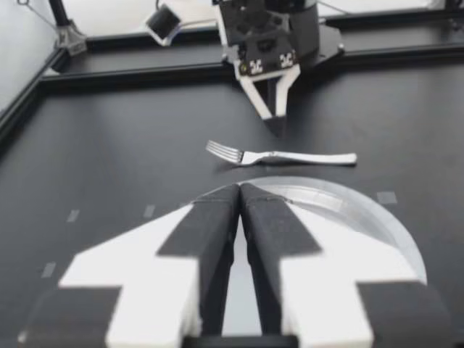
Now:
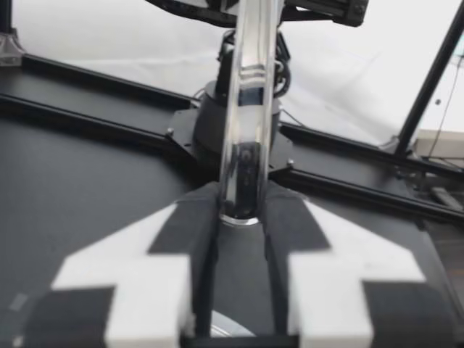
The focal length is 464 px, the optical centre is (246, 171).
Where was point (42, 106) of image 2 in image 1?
[115, 72]
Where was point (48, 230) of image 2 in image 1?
[153, 159]
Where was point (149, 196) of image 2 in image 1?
[224, 113]
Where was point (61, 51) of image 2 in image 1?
[114, 26]
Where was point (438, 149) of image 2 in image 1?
out of view
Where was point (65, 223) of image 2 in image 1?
[164, 151]
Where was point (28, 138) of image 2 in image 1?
[113, 100]
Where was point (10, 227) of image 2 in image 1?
[124, 165]
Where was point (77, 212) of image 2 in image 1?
[170, 140]
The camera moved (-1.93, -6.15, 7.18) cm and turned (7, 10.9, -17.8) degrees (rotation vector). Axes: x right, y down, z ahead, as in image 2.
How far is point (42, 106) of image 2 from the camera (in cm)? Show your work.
Same point in image 1: (115, 72)
Lens distortion: small
Without the rotation = (115, 72) rotated by (-7, -10.9, 17.8) degrees = (50, 74)
Shift in y = 74 − 106 = -32 px
Pixels from centre = 74 − 171 = -97 px
Depth = (focal length × move down − pixels from centre × move ahead) / shift = (464 × (-6.15) − (-97) × 7.18) / (-32) = (-2853.6 − (-696.46)) / (-32) = -2157.14 / (-32) = 67.4 cm
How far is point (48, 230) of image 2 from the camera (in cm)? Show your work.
Same point in image 1: (153, 159)
Lens distortion: small
Without the rotation = (153, 159) rotated by (-7, -10.9, 17.8) degrees = (57, 172)
Shift in y = 172 − 230 = -58 px
Pixels from centre = 172 − 171 = 1 px
Depth = (focal length × move down − pixels from centre × move ahead) / shift = (464 × (-6.15) − 1 × 7.18) / (-58) = (-2853.6 − 7.18) / (-58) = -2860.78 / (-58) = 49.3 cm
